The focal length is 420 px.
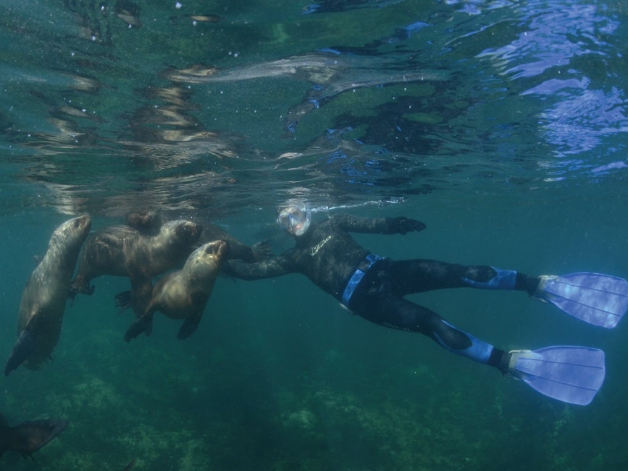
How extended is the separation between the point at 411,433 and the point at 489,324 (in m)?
33.9

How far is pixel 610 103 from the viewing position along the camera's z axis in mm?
11345

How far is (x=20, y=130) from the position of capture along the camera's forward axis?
10769 millimetres

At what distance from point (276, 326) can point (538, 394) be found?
26242 mm

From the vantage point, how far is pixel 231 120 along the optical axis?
10.5 metres

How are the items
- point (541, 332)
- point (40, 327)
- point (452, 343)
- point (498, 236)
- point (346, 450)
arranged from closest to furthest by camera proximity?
point (452, 343) → point (40, 327) → point (346, 450) → point (541, 332) → point (498, 236)

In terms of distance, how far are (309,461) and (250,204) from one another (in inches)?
576

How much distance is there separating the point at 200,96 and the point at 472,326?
127 ft

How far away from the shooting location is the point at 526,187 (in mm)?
24635

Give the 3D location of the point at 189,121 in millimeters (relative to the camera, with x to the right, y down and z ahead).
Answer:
(-3080, -2823, 10347)

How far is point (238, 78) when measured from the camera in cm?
840

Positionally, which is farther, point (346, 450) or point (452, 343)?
point (346, 450)

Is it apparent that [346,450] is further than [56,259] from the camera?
Yes

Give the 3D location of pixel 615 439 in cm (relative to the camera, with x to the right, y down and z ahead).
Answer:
(1060, 716, 1436)

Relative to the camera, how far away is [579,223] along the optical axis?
4758cm

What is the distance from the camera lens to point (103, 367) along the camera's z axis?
20.1 meters

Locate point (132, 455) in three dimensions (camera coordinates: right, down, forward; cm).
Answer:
(-523, 635, 1211)

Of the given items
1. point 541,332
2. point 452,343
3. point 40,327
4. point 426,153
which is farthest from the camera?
point 541,332

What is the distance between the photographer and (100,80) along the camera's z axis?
824cm

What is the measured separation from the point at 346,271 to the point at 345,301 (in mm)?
639

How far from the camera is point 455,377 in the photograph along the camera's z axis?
20795mm

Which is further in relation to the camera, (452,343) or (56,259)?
(56,259)

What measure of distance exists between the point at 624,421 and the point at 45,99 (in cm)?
2160
